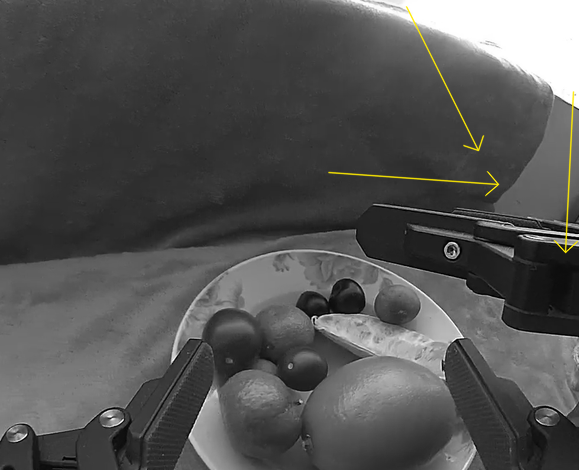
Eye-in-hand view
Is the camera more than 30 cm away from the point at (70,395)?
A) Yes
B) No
B

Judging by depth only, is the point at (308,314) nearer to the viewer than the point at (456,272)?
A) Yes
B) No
B

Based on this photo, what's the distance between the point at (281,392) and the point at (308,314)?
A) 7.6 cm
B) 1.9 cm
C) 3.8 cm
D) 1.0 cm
A

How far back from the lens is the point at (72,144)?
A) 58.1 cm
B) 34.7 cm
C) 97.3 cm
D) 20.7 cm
D

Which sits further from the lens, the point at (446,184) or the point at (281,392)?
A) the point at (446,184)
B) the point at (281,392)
A

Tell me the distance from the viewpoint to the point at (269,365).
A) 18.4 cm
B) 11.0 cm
A

